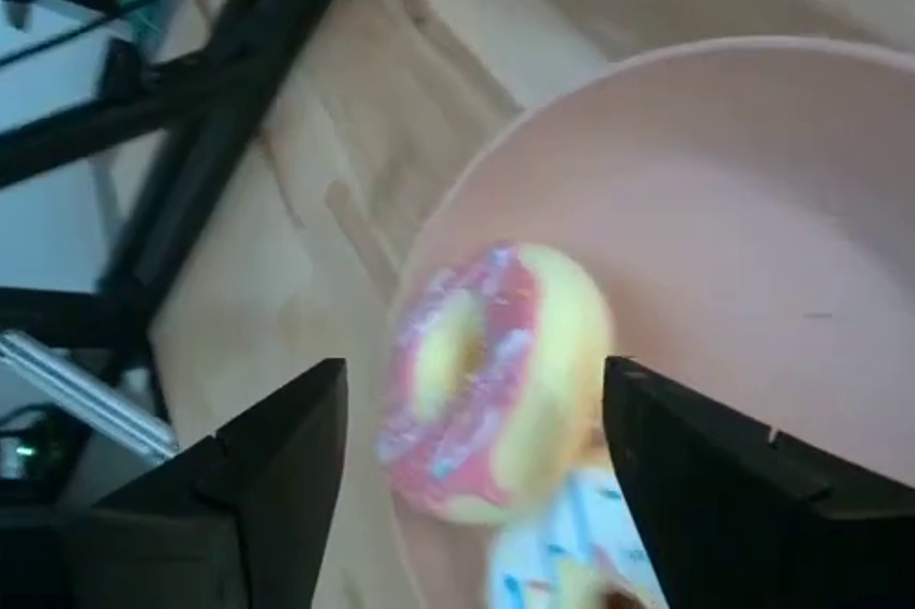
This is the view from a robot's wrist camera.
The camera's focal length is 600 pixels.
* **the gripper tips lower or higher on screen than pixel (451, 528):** Higher.
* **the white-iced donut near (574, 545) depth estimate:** 144mm.
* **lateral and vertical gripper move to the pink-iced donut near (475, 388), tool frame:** 3mm right, 23mm down.
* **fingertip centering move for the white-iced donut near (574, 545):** 27mm right, 55mm down.
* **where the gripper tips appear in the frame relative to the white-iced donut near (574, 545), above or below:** Above.
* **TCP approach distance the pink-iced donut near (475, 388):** 35mm.
